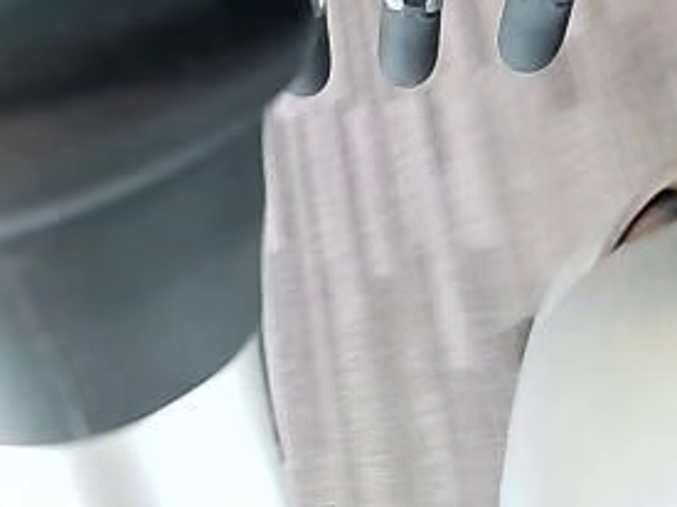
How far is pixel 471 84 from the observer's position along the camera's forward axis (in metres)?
0.639

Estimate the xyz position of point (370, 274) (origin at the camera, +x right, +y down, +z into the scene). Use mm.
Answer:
(30, 18, 683)

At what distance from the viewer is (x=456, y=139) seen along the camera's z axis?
644mm

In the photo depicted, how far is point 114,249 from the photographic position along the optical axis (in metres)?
0.062

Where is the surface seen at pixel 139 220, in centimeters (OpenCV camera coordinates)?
(-1.7, -0.3, 6.3)

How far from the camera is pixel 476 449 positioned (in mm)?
624

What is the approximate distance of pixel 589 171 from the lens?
0.582 m

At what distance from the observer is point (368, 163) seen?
2.262 ft

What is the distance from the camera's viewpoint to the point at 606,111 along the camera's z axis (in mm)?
577

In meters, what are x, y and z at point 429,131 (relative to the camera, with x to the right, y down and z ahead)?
(0.083, -0.110, 0.658)

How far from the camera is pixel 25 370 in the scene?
63 millimetres

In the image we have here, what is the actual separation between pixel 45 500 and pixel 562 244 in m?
0.562

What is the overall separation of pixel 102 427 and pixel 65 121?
0.028 metres

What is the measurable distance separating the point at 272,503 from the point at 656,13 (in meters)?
0.581

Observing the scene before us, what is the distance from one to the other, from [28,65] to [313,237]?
66.4 centimetres

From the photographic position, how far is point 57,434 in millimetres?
66
